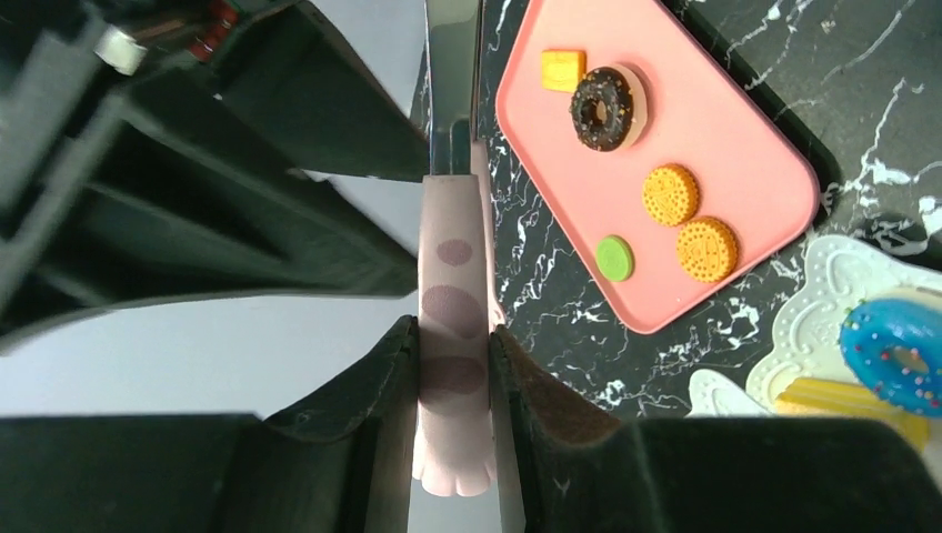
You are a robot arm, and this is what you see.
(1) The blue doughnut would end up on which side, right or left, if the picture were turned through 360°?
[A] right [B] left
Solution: A
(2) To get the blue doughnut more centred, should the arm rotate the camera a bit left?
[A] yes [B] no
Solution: B
